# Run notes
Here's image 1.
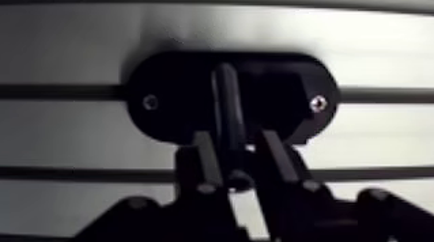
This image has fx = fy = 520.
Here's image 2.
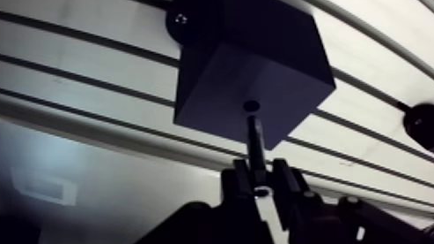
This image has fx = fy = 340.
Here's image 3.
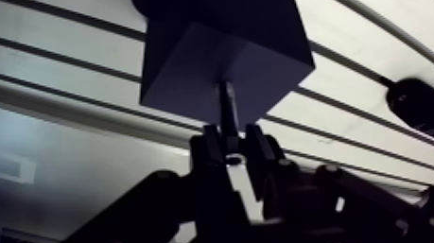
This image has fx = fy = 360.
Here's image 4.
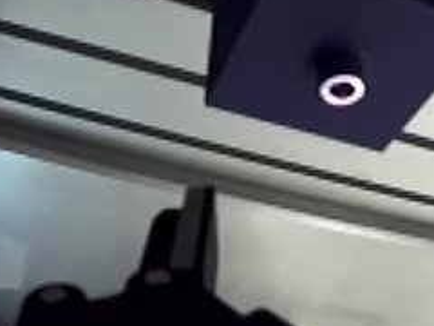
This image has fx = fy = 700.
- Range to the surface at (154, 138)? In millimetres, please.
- Approximately 389 millimeters
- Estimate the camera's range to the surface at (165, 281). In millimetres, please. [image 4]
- Approximately 124 millimeters
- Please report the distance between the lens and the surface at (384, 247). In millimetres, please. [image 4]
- Approximately 452 millimeters
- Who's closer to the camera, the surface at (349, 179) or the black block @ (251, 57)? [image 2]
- The black block @ (251, 57)
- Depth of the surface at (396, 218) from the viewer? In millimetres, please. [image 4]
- Approximately 440 millimeters
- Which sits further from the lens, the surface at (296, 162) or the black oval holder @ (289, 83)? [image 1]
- The black oval holder @ (289, 83)
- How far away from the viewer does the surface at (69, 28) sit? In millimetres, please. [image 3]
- Approximately 247 millimeters
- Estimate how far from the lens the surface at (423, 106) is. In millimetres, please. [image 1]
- Approximately 276 millimeters
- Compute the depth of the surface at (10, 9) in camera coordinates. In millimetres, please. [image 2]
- Approximately 216 millimeters
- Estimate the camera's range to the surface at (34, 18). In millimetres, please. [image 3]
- Approximately 234 millimeters
